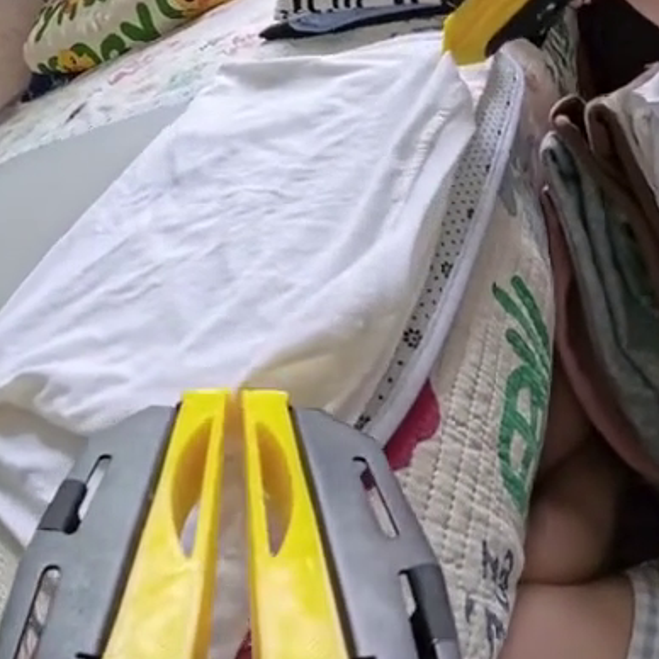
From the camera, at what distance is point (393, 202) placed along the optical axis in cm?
34.1

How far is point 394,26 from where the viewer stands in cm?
68.6

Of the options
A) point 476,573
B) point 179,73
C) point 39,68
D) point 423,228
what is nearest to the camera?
point 476,573

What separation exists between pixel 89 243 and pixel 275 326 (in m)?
0.29

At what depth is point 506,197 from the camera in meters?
0.42

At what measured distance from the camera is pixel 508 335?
35.7 centimetres

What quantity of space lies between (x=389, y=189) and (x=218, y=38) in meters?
0.95

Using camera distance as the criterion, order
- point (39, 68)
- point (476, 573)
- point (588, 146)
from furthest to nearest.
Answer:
point (39, 68), point (588, 146), point (476, 573)

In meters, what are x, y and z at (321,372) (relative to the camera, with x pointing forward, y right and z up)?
(0.254, -0.004, -0.023)

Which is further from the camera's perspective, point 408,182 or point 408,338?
point 408,182

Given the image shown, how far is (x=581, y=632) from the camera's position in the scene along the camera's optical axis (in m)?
0.36

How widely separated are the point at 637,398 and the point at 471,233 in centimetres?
32.2

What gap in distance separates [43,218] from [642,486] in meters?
0.91

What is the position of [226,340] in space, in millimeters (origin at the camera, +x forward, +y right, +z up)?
(289, -63, -6)

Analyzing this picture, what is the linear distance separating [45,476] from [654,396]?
59.5 cm

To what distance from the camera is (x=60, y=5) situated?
1.68 metres

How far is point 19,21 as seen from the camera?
2.11m

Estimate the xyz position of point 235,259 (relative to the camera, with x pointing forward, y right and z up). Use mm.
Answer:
(345, -68, 52)

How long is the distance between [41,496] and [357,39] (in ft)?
2.47

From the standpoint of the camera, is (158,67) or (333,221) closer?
(333,221)

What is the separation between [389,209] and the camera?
33.7 cm

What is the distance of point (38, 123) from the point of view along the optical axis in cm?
137.9
